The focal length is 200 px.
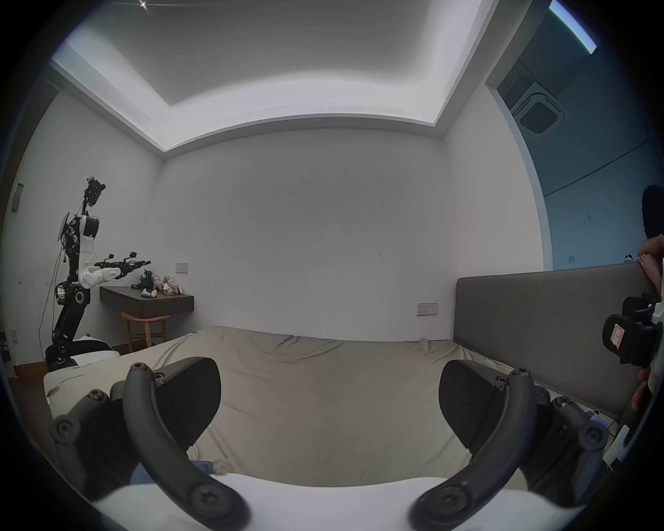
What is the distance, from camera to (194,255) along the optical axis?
154.3 centimetres

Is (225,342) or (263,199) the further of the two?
(263,199)

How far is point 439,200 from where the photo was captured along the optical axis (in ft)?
4.71

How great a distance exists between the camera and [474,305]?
1086mm

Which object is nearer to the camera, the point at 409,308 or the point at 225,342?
the point at 225,342

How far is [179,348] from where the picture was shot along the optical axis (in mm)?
841

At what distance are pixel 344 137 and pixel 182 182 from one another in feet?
5.91

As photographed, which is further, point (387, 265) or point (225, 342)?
point (387, 265)

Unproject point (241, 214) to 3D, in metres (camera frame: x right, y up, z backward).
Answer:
(-0.782, 0.447, -1.542)

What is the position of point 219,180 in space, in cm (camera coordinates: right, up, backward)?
(-110.0, 83.9, -159.6)

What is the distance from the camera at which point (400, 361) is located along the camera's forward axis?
995 mm

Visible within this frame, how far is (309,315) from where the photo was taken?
143.3 centimetres

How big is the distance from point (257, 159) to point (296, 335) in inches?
63.09

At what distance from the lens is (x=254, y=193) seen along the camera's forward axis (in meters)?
1.55

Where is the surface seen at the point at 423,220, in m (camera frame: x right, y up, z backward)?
(0.727, 0.364, -1.433)

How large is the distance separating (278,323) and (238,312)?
0.36 metres

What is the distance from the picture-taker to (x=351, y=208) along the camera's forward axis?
1.48 m

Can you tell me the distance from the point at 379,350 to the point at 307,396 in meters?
0.67

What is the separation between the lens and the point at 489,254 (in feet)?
3.37

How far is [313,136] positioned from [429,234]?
52.98 inches

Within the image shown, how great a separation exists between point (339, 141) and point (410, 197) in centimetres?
80.4
